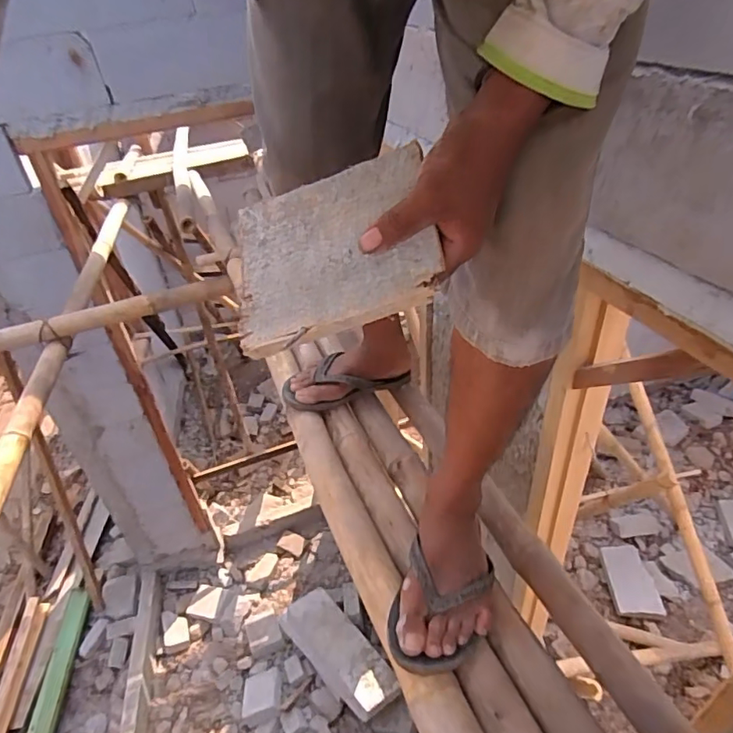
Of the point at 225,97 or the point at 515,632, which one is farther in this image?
the point at 225,97

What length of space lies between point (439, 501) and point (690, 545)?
2050 millimetres

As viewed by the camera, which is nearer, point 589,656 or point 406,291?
point 406,291

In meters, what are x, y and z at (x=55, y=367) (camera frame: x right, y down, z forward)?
(-0.805, 0.003, 1.364)

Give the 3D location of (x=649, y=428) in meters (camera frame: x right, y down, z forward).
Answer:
(1.183, 0.259, 2.236)

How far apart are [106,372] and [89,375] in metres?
0.073

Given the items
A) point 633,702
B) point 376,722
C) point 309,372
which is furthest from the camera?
point 376,722

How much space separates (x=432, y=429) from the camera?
955mm

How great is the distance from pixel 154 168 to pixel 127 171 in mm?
121

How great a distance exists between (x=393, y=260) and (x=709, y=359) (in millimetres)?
477

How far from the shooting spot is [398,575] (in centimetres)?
68.0

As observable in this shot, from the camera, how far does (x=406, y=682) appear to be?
58.3cm

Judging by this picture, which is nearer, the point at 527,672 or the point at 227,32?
the point at 527,672

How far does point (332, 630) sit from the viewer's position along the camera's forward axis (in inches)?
103.12

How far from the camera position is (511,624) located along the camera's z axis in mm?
631

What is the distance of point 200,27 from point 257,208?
178.8cm

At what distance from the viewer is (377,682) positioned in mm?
2428

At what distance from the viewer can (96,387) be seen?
238.1 centimetres

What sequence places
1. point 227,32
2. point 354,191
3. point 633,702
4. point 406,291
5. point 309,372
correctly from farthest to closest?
point 227,32
point 309,372
point 633,702
point 354,191
point 406,291

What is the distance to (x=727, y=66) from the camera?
54.1 centimetres

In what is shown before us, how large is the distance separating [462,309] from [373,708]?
2.403 m

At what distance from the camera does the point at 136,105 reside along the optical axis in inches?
71.77

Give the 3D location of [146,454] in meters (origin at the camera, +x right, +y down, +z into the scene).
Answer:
(-1.086, 0.432, 2.599)
